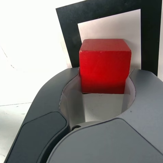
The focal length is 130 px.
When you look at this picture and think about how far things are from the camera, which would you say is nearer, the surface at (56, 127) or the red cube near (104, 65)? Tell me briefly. It looks like the surface at (56, 127) is nearer.
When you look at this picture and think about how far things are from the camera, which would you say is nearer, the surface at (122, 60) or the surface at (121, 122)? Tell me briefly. It looks like the surface at (121, 122) is nearer.
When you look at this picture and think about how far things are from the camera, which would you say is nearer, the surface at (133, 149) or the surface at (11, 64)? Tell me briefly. It looks like the surface at (133, 149) is nearer.
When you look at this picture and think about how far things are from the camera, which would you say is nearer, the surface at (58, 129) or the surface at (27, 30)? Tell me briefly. It looks like the surface at (58, 129) is nearer.
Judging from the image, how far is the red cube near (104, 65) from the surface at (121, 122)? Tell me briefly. My estimate is 5.3 centimetres.
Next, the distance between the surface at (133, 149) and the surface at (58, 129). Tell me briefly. Just about 3.5 centimetres.
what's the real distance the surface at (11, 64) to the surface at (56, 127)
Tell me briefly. I'd say 13.6 centimetres.
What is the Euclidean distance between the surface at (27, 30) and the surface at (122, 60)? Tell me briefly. Estimated: 10.9 centimetres.
